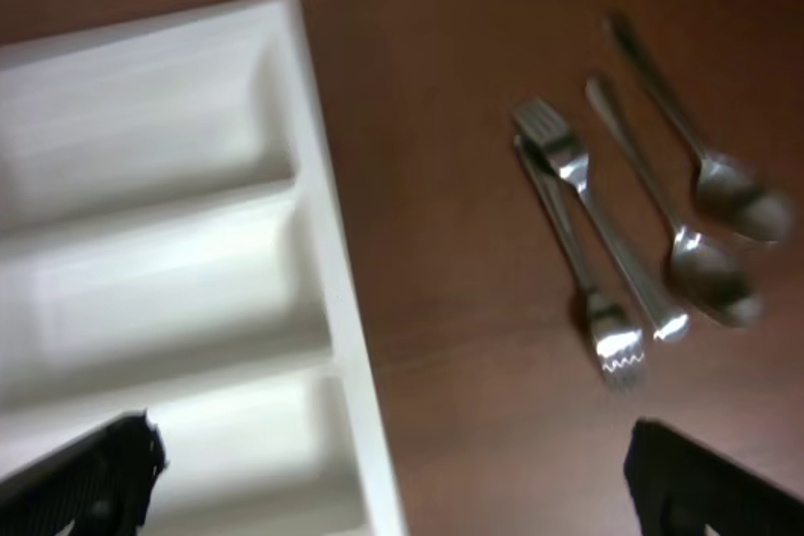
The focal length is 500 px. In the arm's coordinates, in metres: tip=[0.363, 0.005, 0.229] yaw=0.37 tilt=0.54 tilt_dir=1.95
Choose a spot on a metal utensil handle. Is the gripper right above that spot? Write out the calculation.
Metal utensil handle: pixel (667, 315)
Going straight down, the gripper lands at: (390, 354)
Gap right in the image ≈ 0.186 m
Gap up in the image ≈ 0.026 m
Image right, in the arm's axes = (cos(yaw), sin(yaw)) = (cos(0.37), sin(0.37)) = (0.932, 0.362)
Image up, in the arm's axes = (-sin(yaw), cos(yaw)) = (-0.362, 0.932)
Move = gap right · image right + gap up · image up = 0.186 · (0.932, 0.362) + 0.026 · (-0.362, 0.932) = (0.164, 0.092) m
Target = tip + move = (0.363, 0.005) + (0.164, 0.092) = (0.527, 0.097) m
Length of the move = √(0.164² + 0.092²) = 0.188 m
Lined up (within 0.02 m)? 0.188 ≥ 0.02, so no
